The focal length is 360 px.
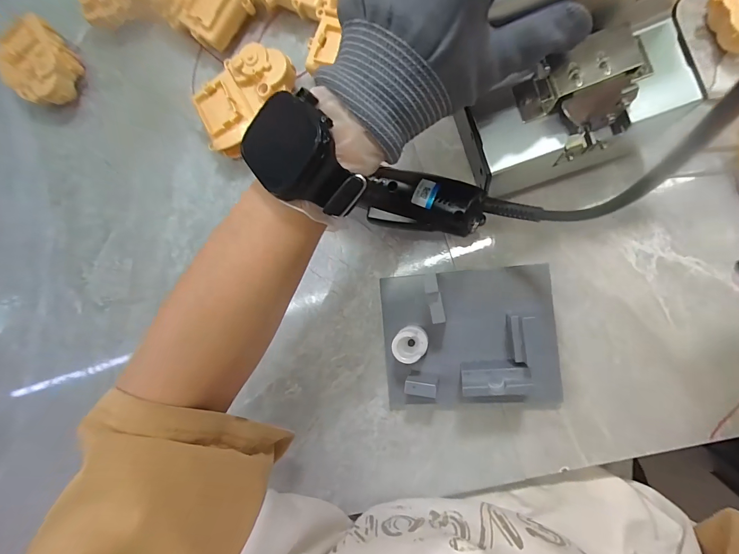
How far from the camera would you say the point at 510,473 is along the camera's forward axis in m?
0.291

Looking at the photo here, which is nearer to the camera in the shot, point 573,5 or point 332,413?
point 573,5

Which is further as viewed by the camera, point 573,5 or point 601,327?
point 601,327

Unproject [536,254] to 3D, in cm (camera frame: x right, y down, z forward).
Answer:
(13.6, -1.9, 28.2)

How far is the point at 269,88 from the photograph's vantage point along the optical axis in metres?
0.314

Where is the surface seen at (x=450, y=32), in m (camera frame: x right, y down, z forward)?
(0.035, -0.104, 0.147)

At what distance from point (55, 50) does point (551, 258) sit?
1.804 feet

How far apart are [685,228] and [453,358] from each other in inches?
7.98

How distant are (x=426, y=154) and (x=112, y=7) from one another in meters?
0.363

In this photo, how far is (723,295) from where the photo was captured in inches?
9.88

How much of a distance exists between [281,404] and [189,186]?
0.240 m

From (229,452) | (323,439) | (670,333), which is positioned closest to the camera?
(229,452)

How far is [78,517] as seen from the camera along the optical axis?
16.4 centimetres

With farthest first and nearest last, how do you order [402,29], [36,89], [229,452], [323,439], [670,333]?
[36,89] → [323,439] → [670,333] → [229,452] → [402,29]

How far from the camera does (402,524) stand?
9.99 inches

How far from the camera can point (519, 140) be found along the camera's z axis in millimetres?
216

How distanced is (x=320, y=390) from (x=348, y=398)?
0.028 meters

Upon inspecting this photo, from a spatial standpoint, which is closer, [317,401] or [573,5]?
[573,5]

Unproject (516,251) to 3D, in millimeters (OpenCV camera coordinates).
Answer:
(122, -21, 287)

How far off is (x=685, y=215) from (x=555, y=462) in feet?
0.711

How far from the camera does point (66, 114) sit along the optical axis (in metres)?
0.424

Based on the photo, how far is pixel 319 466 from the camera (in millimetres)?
329

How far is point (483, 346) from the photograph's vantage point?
0.942 feet
